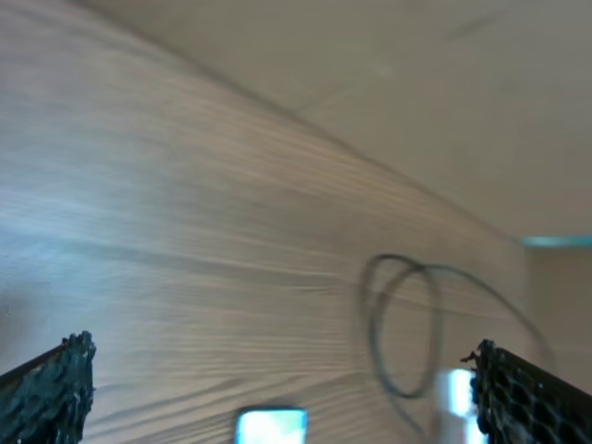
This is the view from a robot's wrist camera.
**the move, not forward, that aims the claw at the phone?
[1] left: 1.8 cm, up: 23.8 cm [2] left: 1.8 cm, down: 23.8 cm**
[2]

**how much further forward from the gripper tips to the phone
[1] 3.9 cm [2] 1.9 cm [3] 8.0 cm [4] 16.3 cm**
[4]

